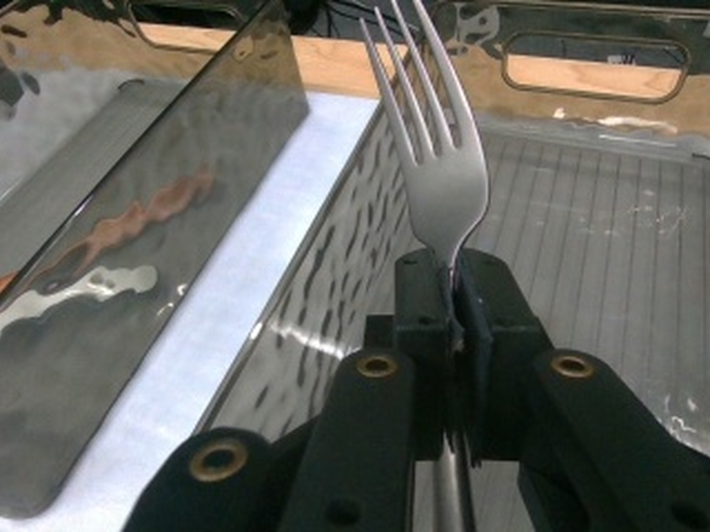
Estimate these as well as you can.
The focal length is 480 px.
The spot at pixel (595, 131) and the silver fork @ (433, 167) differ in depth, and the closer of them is the silver fork @ (433, 167).
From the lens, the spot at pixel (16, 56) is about 294mm away.
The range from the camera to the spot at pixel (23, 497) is 183mm.
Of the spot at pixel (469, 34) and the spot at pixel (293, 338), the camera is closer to the spot at pixel (293, 338).
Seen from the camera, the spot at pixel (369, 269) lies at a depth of 211mm.
